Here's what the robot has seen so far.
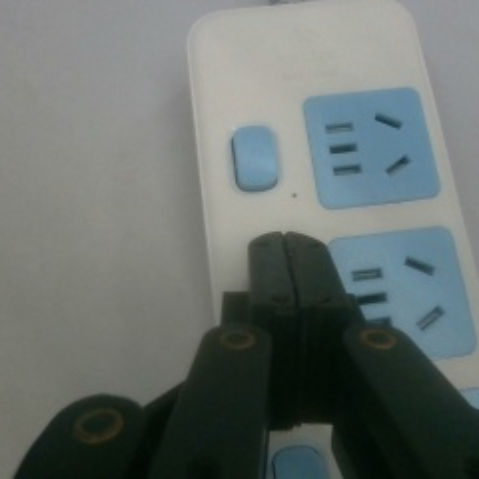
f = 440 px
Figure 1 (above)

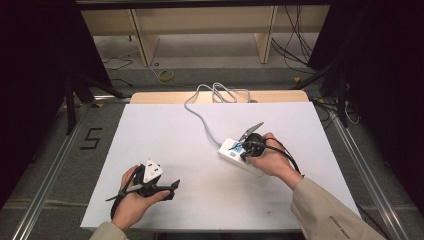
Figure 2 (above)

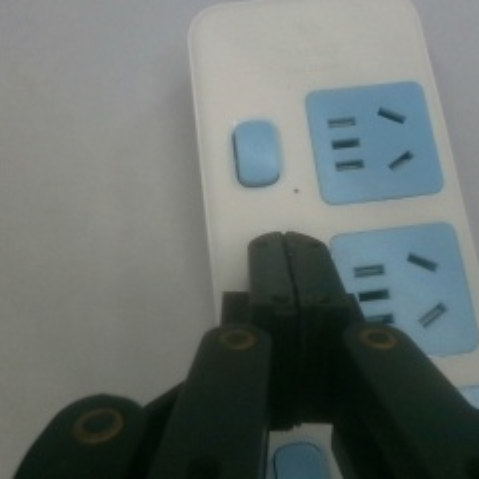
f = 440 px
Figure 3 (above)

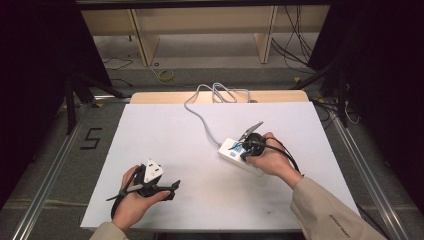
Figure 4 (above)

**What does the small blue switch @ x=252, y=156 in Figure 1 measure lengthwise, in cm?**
1.8 centimeters

